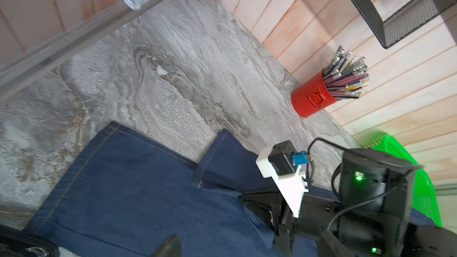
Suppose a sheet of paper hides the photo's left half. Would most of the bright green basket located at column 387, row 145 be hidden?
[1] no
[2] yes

1

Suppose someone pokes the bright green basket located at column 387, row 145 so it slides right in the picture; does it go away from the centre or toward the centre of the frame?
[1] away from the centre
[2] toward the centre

1

